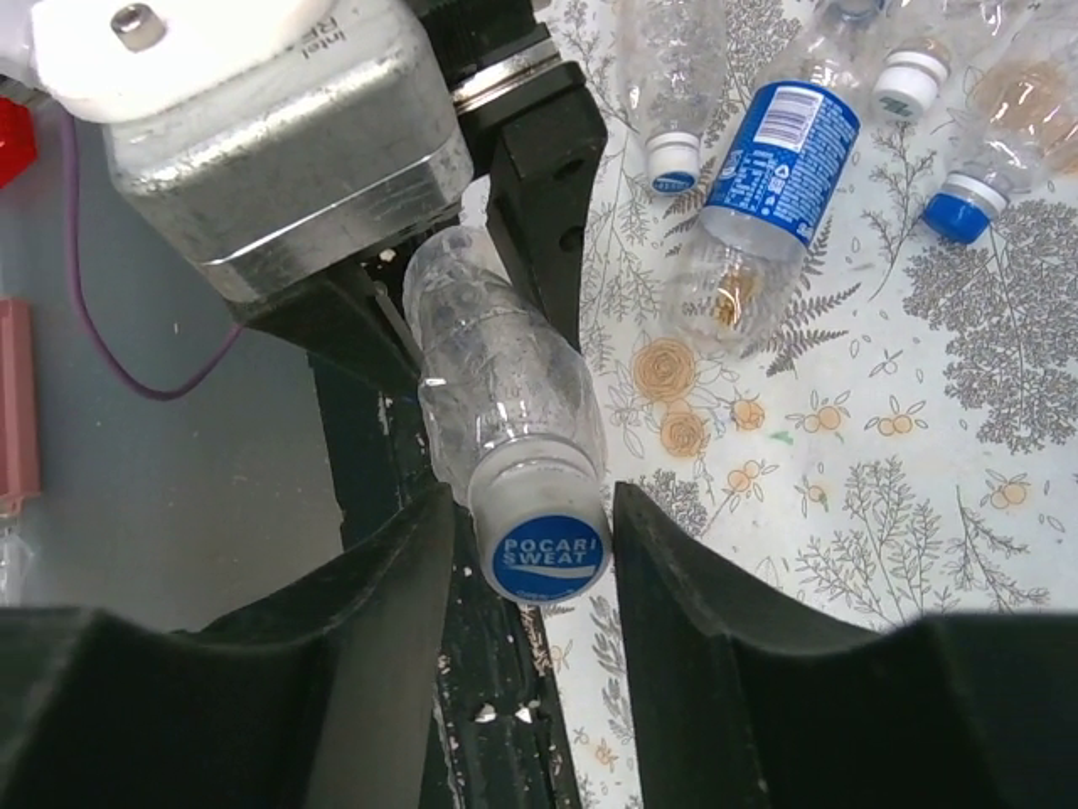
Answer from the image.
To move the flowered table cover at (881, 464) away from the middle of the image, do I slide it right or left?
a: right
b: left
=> a
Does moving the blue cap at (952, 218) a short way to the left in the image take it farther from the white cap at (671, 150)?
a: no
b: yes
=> a
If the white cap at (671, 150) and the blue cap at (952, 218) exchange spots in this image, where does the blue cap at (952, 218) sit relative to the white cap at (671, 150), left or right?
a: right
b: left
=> b
